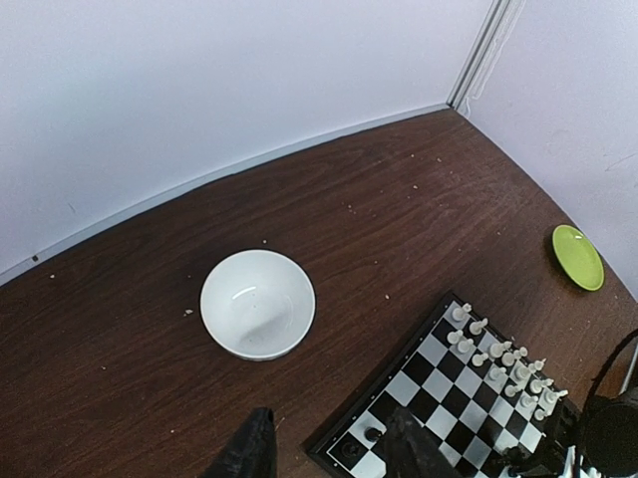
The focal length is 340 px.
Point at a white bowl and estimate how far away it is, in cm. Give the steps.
Location: (257, 296)
Edge pixels: (200, 305), (314, 305)
Apparent span = 314 - 200 = 114 px
Real span ≈ 11.7 cm
Depth = focal length * real span / apparent span = 340 * 11.7 / 114 = 34.9 cm
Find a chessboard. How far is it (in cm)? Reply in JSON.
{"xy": [481, 410], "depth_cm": 35.1}
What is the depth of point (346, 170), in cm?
55.5
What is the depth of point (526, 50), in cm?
59.4
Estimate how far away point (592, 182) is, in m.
0.601
